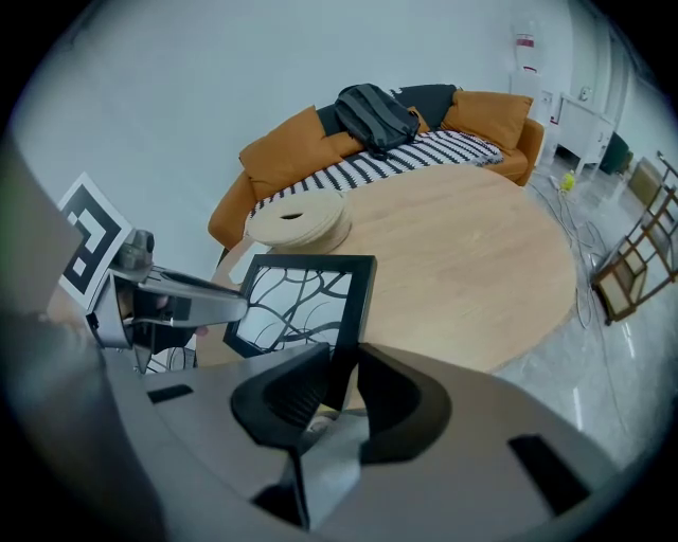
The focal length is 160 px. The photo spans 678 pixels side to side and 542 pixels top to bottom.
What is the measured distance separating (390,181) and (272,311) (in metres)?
0.437

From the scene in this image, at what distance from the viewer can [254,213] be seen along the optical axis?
71.5cm

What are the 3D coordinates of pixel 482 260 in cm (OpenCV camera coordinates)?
(24.0, -1.0, 22.2)

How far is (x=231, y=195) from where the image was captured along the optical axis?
0.649 m

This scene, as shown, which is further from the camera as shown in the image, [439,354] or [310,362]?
[439,354]

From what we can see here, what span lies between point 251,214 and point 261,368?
830mm

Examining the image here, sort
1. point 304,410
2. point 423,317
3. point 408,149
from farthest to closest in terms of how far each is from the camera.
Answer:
point 408,149
point 423,317
point 304,410

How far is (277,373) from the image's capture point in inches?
2.47

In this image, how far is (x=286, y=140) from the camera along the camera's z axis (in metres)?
0.662

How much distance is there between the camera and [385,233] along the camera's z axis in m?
0.318

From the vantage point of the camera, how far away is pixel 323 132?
0.678 metres

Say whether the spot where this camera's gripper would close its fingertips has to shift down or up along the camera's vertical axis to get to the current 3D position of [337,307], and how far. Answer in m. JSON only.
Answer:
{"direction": "up", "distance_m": 0.021}

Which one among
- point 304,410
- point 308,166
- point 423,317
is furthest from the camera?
point 308,166

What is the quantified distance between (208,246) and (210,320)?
1.437 m

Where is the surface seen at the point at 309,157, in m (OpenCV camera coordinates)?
(-0.166, -0.546, 0.690)

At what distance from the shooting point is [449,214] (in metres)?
0.290

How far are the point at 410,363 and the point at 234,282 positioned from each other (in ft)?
1.544

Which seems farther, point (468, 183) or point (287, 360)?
point (468, 183)

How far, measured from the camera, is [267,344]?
130 millimetres

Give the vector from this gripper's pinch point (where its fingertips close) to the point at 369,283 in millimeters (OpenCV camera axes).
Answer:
(27, -40, 14)

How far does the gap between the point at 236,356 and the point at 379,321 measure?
316mm

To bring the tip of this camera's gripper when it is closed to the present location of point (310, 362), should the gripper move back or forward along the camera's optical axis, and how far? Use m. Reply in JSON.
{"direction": "back", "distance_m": 0.023}

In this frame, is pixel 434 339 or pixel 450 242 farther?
pixel 450 242

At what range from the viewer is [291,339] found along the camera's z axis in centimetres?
12.7

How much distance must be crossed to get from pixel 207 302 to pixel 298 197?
0.967ft

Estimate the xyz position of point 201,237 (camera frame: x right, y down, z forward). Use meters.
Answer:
(-1.166, -0.240, 1.045)

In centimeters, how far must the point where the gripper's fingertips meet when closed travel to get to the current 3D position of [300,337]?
3.5
